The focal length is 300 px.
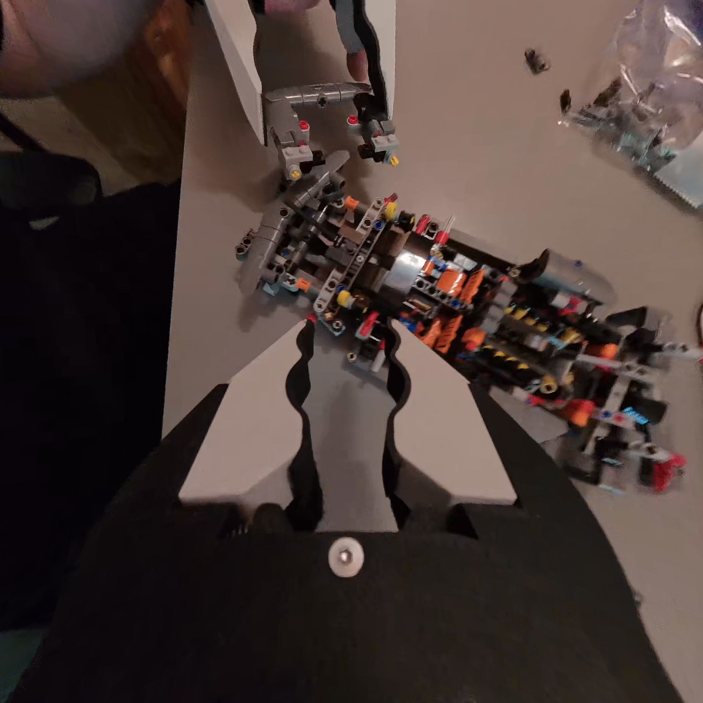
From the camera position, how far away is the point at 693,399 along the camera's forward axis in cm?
21.8

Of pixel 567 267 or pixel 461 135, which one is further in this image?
pixel 461 135

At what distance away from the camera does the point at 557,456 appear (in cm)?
20.7

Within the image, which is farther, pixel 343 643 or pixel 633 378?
pixel 633 378

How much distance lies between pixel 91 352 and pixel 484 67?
0.392 metres

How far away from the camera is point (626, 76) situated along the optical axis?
226 mm

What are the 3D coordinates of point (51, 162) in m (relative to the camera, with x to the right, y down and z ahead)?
(-0.377, -0.237, 0.373)

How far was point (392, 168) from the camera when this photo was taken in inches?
9.08

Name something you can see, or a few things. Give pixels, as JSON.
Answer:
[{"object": "clear plastic bag", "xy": [649, 90]}]

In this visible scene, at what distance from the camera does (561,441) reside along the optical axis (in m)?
0.208

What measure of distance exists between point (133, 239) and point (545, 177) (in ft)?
1.364

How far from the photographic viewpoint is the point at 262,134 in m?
0.175

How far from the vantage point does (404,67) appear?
24.2cm

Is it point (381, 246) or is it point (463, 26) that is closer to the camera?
point (381, 246)

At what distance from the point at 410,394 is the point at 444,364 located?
21mm

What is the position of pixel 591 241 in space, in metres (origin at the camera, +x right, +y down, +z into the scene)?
(0.184, -0.084, 0.230)

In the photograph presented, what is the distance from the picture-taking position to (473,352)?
17.5cm

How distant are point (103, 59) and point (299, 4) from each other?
208 mm
